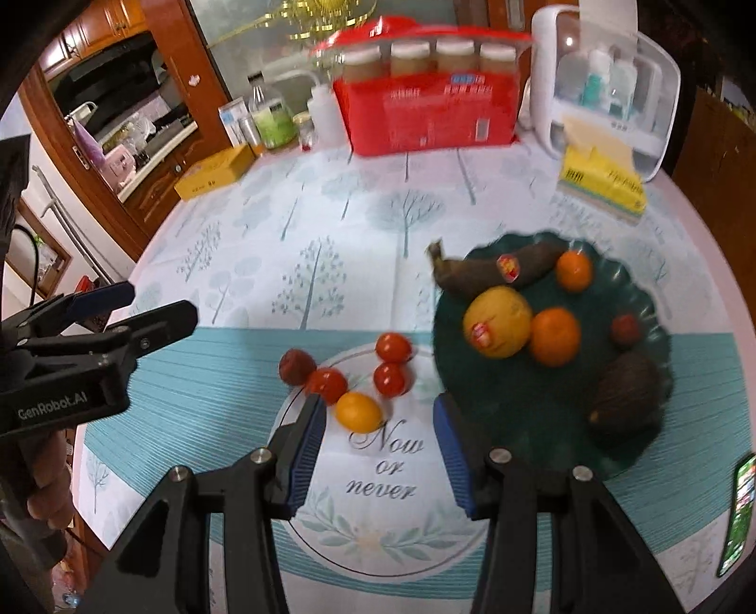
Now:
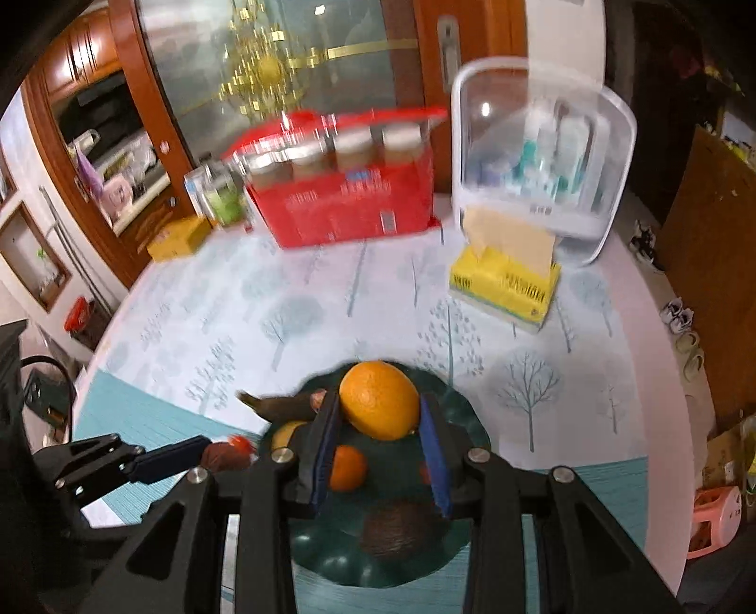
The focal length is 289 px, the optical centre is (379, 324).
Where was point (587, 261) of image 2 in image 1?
[647, 178]
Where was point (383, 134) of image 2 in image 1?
[481, 46]
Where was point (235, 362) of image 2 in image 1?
[343, 259]
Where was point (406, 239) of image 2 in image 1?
[495, 150]
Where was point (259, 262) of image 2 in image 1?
[334, 171]
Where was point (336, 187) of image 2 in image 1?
[440, 86]
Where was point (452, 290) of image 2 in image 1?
[563, 185]
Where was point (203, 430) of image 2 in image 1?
[307, 345]
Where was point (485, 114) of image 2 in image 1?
[569, 43]
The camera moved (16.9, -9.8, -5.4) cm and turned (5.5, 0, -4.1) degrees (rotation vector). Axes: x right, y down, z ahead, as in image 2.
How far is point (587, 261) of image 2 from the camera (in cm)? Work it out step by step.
Same point in image 1: (647, 178)
Lens distortion: too large to triangulate
Depth ≈ 37.1 cm
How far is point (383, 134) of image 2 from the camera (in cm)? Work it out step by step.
Same point in image 1: (481, 46)
Lens distortion: too large to triangulate
Depth ≈ 33.9 cm
